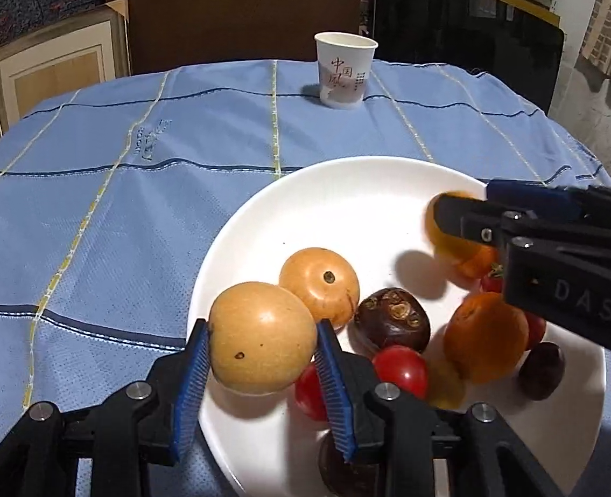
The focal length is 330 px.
Depth of the white plate near 319,193 from the viewer?
Options: 5.7 in | 12.8 in | 19.3 in | 8.5 in
=> 8.5 in
What distance is there between the paper cup near 344,71 and the white plate near 319,193?
Options: 7.7 in | 4.5 in | 13.3 in | 23.0 in
=> 7.7 in
For this image, determine the depth of the blue checked tablecloth near 105,214.
Options: 8.9 in | 13.7 in
=> 8.9 in
Which one is deeper in the image, the paper cup near 344,71 or the point at 213,350?
Options: the point at 213,350 | the paper cup near 344,71
=> the paper cup near 344,71
What's the distance from my viewpoint to the round tan fruit near 260,338?
Options: 4.0 in | 8.2 in
=> 4.0 in
Checking: how far is the blue checked tablecloth near 105,214 from the round tan fruit near 260,338?
Options: 3.4 in | 7.8 in | 5.1 in
=> 7.8 in
